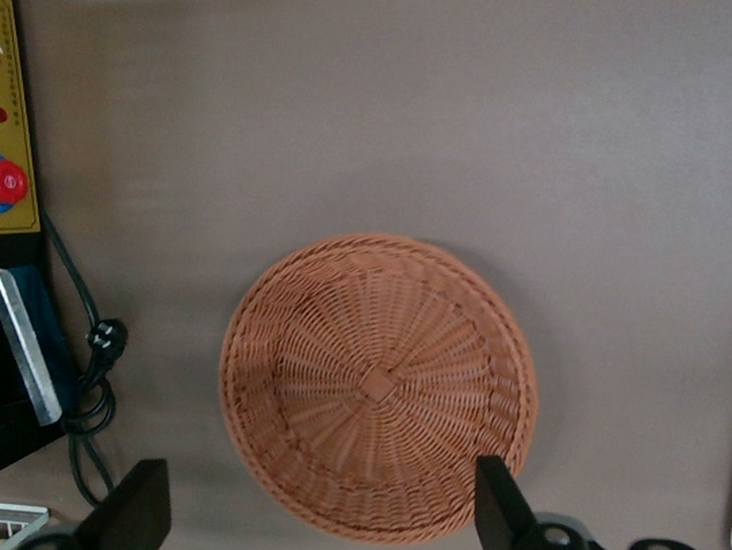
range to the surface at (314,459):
537 mm
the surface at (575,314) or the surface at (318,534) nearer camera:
the surface at (575,314)
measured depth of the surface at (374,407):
518 mm
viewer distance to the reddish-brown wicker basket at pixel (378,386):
514 mm
